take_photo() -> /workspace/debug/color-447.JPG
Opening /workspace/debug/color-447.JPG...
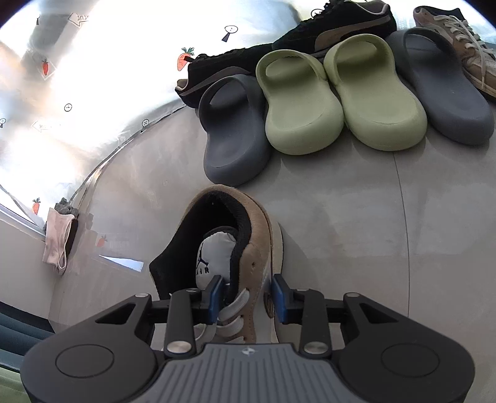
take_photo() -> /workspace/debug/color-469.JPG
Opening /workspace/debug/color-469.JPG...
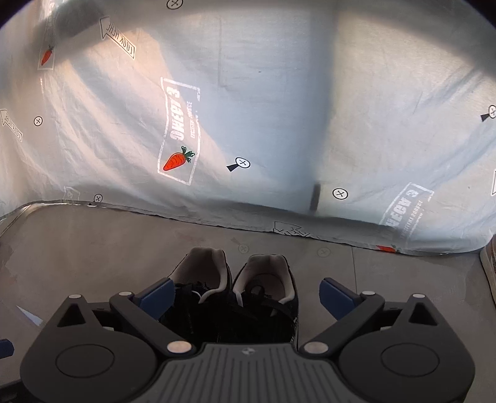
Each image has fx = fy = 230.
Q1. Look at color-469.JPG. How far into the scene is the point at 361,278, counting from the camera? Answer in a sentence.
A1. The depth is 35.1cm.

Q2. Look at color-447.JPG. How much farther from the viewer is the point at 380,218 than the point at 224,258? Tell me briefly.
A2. 4.2cm.

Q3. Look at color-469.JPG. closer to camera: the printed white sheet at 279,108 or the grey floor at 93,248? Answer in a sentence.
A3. The nearer one is the printed white sheet.

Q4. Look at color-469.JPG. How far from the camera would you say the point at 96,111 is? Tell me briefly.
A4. Roughly 39.1cm from the viewpoint.

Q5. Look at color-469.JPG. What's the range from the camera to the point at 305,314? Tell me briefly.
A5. 30.5cm, roughly.

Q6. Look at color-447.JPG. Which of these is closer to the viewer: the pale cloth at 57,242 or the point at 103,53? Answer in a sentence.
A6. That's the point at 103,53.

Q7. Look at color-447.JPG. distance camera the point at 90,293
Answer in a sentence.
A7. It's roughly 40.4cm from the lens.

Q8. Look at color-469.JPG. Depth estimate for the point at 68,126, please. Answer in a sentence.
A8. It's roughly 41.9cm from the lens.

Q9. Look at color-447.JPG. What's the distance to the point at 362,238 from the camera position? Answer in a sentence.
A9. Its depth is about 19.1cm.

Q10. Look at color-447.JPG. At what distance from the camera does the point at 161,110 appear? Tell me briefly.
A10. About 58.8cm from the camera.

